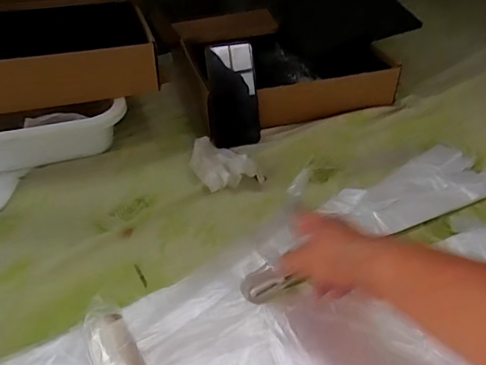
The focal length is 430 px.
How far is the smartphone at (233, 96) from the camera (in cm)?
71.7
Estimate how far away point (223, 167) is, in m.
0.65
